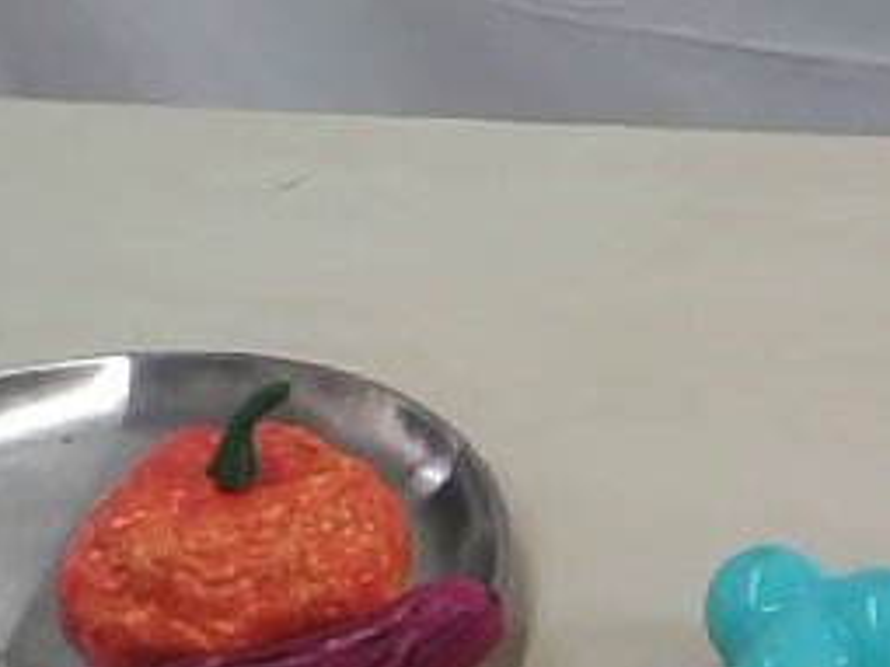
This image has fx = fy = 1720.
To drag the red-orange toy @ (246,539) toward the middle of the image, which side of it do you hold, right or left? Right
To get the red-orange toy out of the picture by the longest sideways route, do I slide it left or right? Right
